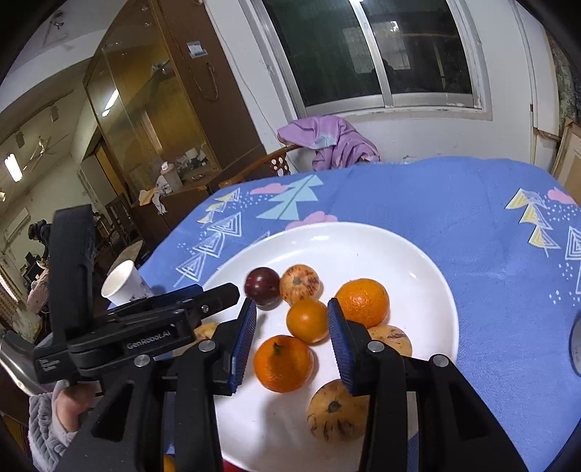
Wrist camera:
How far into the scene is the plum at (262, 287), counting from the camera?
21.6 centimetres
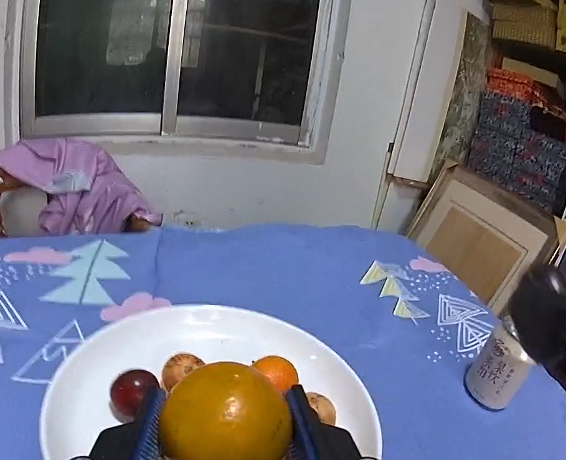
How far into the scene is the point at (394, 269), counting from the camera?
57.5 centimetres
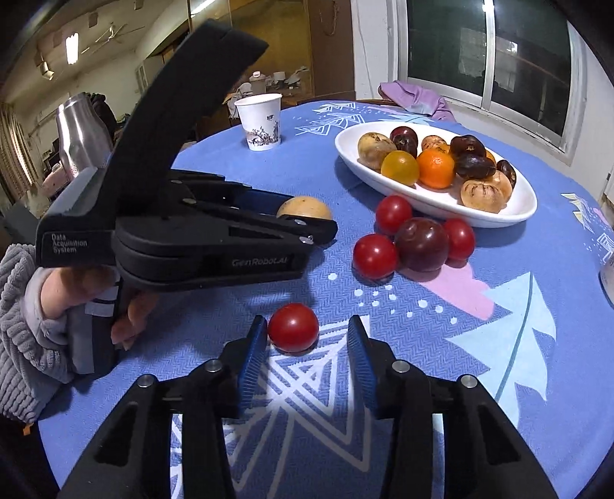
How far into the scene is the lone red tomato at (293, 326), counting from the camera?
11.7 centimetres
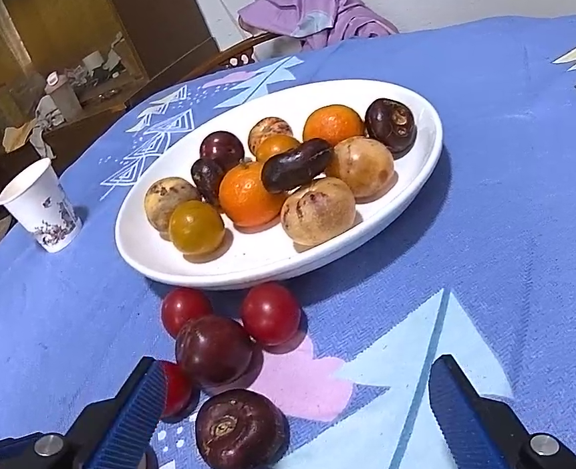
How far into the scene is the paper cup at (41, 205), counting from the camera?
36.5 centimetres
